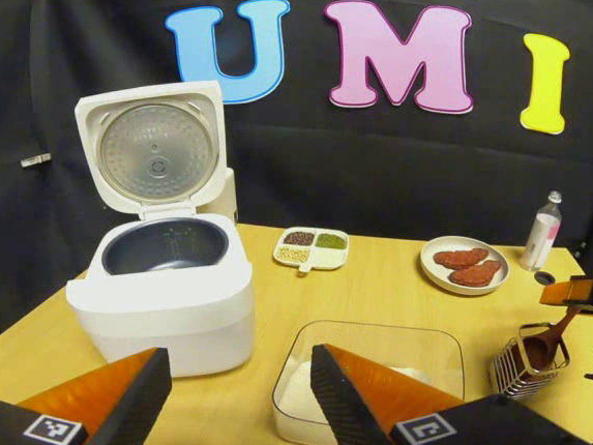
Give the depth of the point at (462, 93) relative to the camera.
656 millimeters
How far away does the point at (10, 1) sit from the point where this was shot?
490 millimeters
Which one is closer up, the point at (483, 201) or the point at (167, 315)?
the point at (167, 315)
